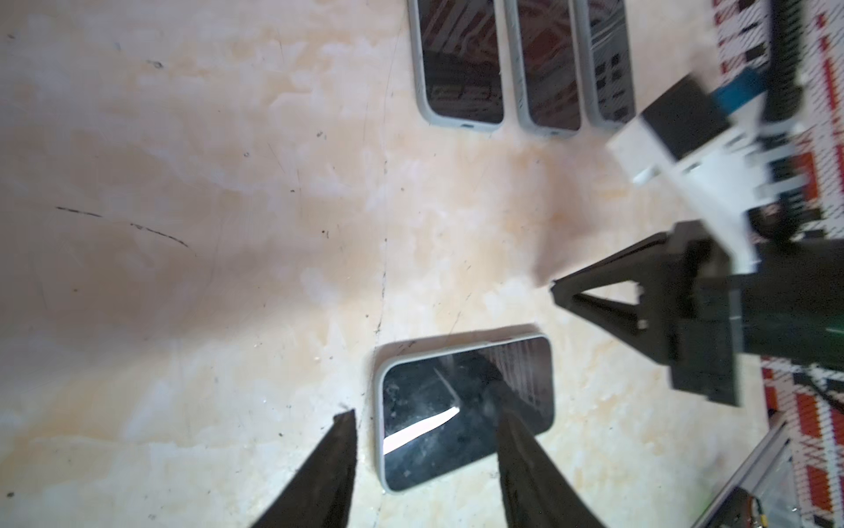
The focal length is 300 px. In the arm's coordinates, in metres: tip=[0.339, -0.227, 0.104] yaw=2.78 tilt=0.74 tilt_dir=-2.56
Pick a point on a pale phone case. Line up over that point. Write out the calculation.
Pale phone case: at (378, 411)
Spot straight below the gripper: (350, 369)
Offset right in the picture ~ 0.015 m
Offset up in the picture ~ -0.023 m
Picture right, in the arm's axes = (cos(yaw), sin(yaw)) = (cos(2.78), sin(2.78)) = (-0.935, 0.354)
Picture up, in the arm's axes = (-sin(yaw), cos(yaw)) = (-0.354, -0.935)
Move = offset right * picture right + offset up * picture up = 0.015 * (-0.935, 0.354) + (-0.023) * (-0.354, -0.935) = (-0.006, 0.027) m
Goal = tip + move = (0.339, -0.227) + (-0.006, 0.027) = (0.333, -0.200) m
Length of the move = sqrt((-0.006)**2 + 0.027**2) = 0.028 m
Lined up to begin with (within 0.02 m)? 0.028 >= 0.02, so no
